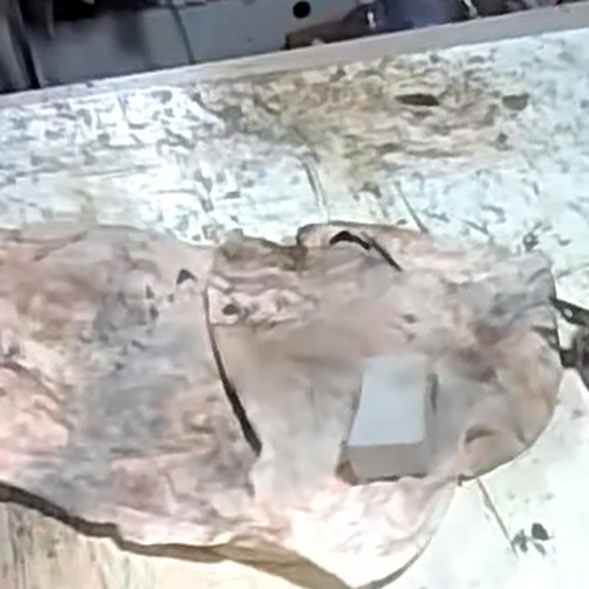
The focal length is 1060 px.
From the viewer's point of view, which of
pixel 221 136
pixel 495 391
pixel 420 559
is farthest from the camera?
pixel 221 136

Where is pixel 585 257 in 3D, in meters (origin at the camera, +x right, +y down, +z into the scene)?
(0.195, -0.025, 0.704)

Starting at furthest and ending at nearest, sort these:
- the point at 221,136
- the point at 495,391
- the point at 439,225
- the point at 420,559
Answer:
the point at 221,136
the point at 439,225
the point at 495,391
the point at 420,559

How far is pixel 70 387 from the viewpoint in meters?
0.61

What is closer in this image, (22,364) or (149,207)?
(22,364)

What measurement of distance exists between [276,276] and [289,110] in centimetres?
24.0

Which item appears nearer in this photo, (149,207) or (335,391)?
(335,391)

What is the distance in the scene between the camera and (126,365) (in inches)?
24.78

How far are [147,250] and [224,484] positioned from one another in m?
0.17

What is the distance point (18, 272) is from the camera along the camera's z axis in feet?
2.13

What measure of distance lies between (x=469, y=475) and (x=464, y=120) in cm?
35.8

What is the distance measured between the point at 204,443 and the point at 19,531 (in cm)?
10.3

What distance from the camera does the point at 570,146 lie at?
79.8 cm

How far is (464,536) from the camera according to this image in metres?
0.53

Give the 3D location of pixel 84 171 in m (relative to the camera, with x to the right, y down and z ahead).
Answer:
(-0.151, -0.088, 0.785)

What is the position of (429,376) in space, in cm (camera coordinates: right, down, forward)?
(7.3, 4.4, 56.6)

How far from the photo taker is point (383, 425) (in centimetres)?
53.6

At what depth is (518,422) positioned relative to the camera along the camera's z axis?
568 millimetres

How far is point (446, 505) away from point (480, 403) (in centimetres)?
6.0

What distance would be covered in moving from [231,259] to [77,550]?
0.653 feet

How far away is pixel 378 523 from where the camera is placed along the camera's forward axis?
1.736ft

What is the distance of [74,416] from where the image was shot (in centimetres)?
59.1

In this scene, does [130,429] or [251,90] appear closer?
[130,429]
